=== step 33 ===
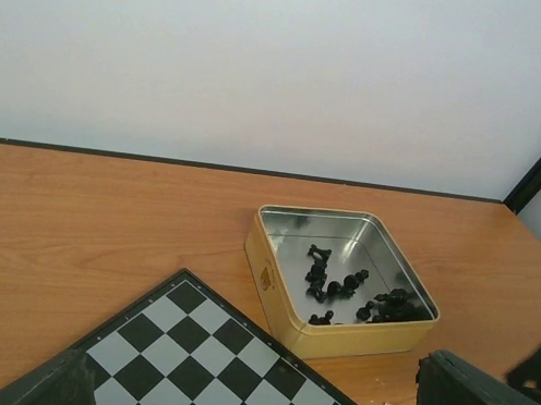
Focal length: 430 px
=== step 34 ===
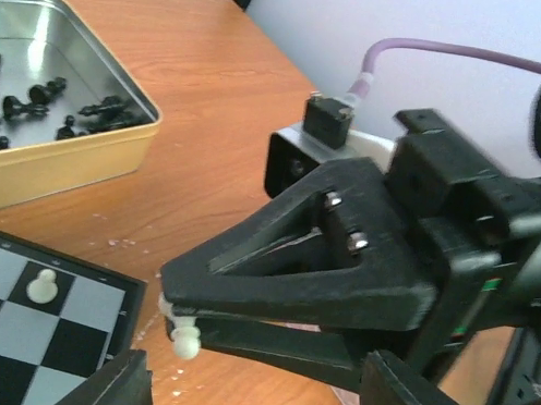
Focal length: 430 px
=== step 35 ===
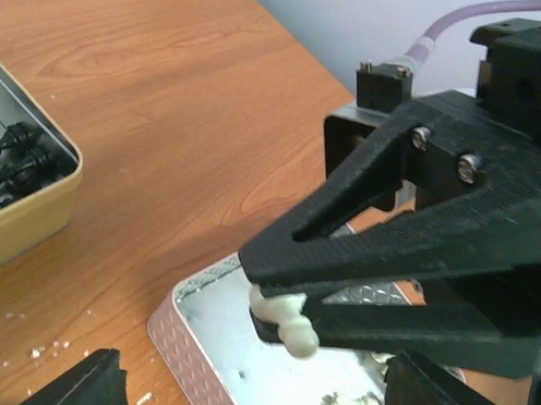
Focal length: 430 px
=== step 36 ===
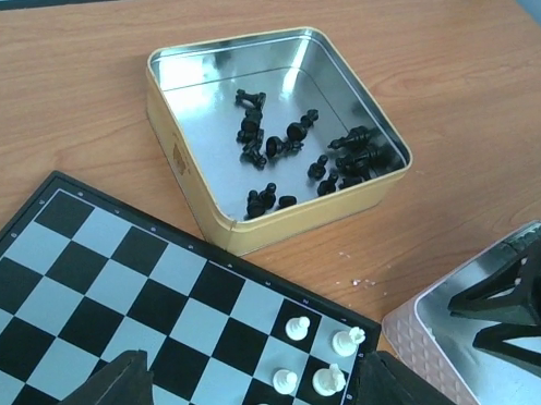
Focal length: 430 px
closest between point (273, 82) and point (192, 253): Point (192, 253)
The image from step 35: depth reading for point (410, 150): 5.2 inches
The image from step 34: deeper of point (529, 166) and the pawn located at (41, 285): Point (529, 166)
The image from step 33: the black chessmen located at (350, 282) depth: 20.9 inches
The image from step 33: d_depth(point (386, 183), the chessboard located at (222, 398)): 18.5 inches
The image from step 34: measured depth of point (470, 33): 25.5 inches
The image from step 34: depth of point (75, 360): 9.4 inches
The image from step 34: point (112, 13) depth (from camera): 21.3 inches
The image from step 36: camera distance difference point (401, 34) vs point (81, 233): 10.0 inches
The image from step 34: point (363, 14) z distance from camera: 28.8 inches
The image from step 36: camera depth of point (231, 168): 15.2 inches
